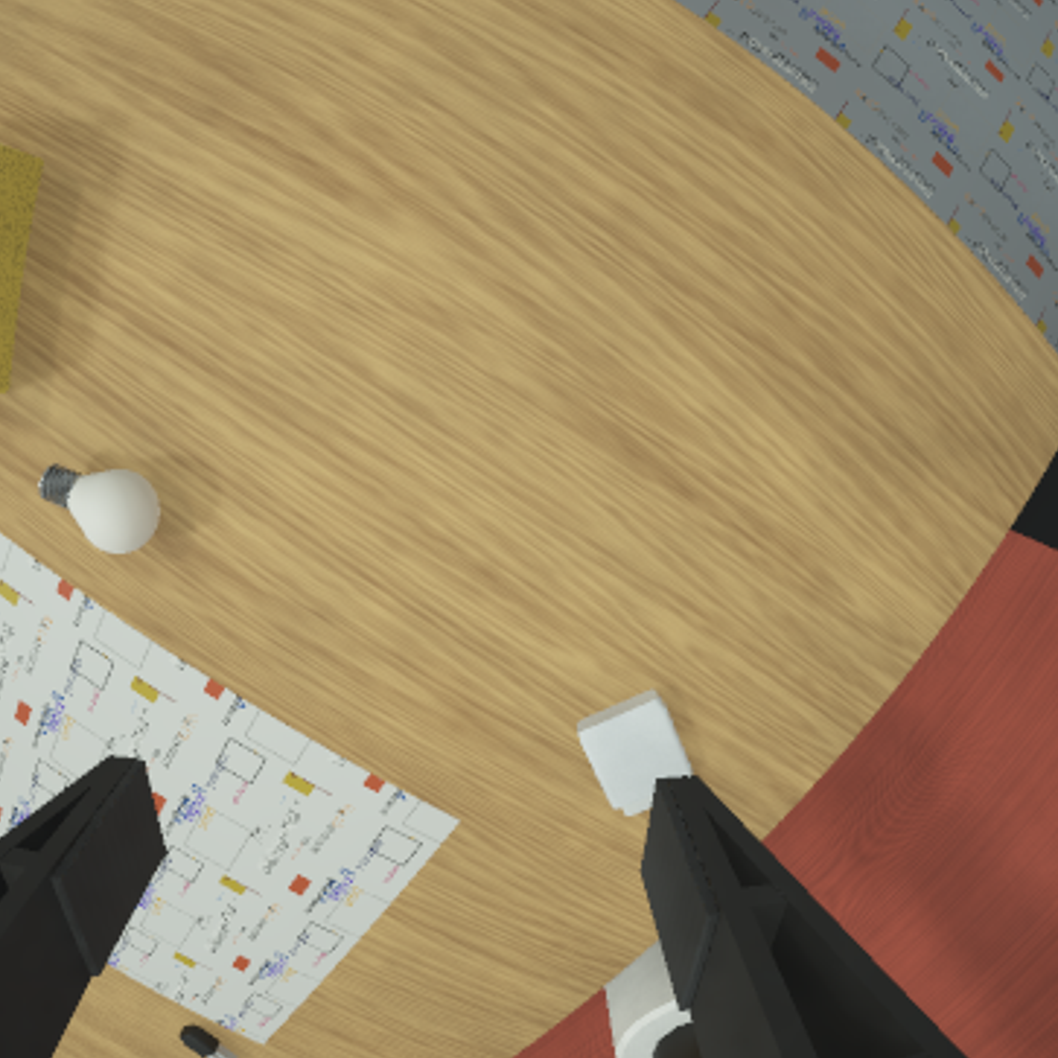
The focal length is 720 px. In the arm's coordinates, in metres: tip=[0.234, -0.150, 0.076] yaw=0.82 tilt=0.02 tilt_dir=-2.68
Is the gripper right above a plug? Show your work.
Plug: pixel (633, 750)
Where the gripper would land: (452, 528)
Offset right in the image ≈ 0.067 m
Offset up in the image ≈ -0.081 m
Image right, in the arm's axes = (cos(yaw), sin(yaw)) = (cos(0.82), sin(0.82)) = (0.682, 0.731)
Image up, in the arm's axes = (-sin(yaw), cos(yaw)) = (-0.731, 0.682)
Move = offset right × image right + offset up × image up = 0.067 × (0.682, 0.731) + (-0.081) × (-0.731, 0.682) = (0.105, -0.006) m
New position = tip + move = (0.234, -0.150) + (0.105, -0.006) = (0.339, -0.156) m
Length of the move = √(0.105² + (-0.006)²) = 0.105 m
Lined up (within 0.02 m)? 0.105 ≥ 0.02, so no
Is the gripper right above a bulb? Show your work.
Bulb: pixel (106, 505)
Where the gripper would land: (452, 528)
Offset right in the image ≈ -0.113 m
Offset up in the image ≈ 0.013 m
Image right, in the arm's axes = (cos(yaw), sin(yaw)) = (cos(0.82), sin(0.82)) = (0.682, 0.731)
Image up, in the arm's axes = (-sin(yaw), cos(yaw)) = (-0.731, 0.682)
Move = offset right × image right + offset up × image up = -0.113 × (0.682, 0.731) + 0.013 × (-0.731, 0.682) = (-0.087, -0.074) m
New position = tip + move = (0.234, -0.150) + (-0.087, -0.074) = (0.147, -0.224) m
Length of the move = √((-0.087)² + (-0.074)²) = 0.114 m
Lined up (within 0.02 m)? 0.114 ≥ 0.02, so no
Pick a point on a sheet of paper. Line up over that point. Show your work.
Sheet of paper: pixel (71, 686)
Where the gripper would land: (452, 528)
Offset right in the image ≈ -0.160 m
Offset up in the image ≈ -0.070 m
Image right, in the arm's axes = (cos(yaw), sin(yaw)) = (cos(0.82), sin(0.82)) = (0.682, 0.731)
Image up, in the arm's axes = (-sin(yaw), cos(yaw)) = (-0.731, 0.682)
Move = offset right × image right + offset up × image up = -0.160 × (0.682, 0.731) + (-0.070) × (-0.731, 0.682) = (-0.058, -0.165) m
New position = tip + move = (0.234, -0.150) + (-0.058, -0.165) = (0.176, -0.315) m
Length of the move = √((-0.058)² + (-0.165)²) = 0.175 m
Already lined up (within 0.02 m)? 0.175 ≥ 0.02, so no
